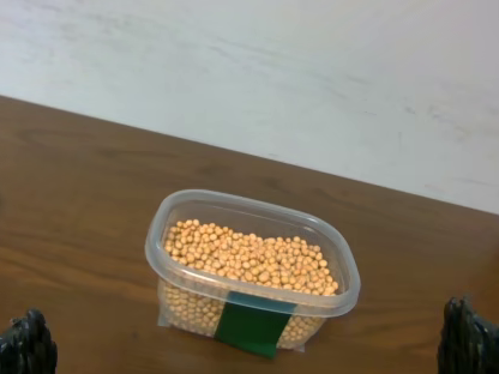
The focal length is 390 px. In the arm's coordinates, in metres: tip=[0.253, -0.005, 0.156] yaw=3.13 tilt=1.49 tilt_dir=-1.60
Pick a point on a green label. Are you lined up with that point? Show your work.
Green label: at (251, 326)
Spot straight below the gripper: below the picture
Error right in the picture ~ 0.036 m
Error up in the picture ~ 0.136 m
Picture right, in the arm's axes = (cos(yaw), sin(yaw)) = (cos(3.13), sin(3.13)) = (-1.000, 0.012)
Picture up, in the arm's axes = (-sin(yaw), cos(yaw)) = (-0.012, -1.000)
Move = error right * picture right + error up * picture up = 0.036 * (-1.000, 0.012) + 0.136 * (-0.012, -1.000) = (-0.038, -0.136) m
New position = tip + move = (0.253, -0.005) + (-0.038, -0.136) = (0.215, -0.141) m
Length of the move = sqrt((-0.038)**2 + (-0.136)**2) = 0.141 m
Lined up (within 0.02 m)? 0.141 >= 0.02, so no
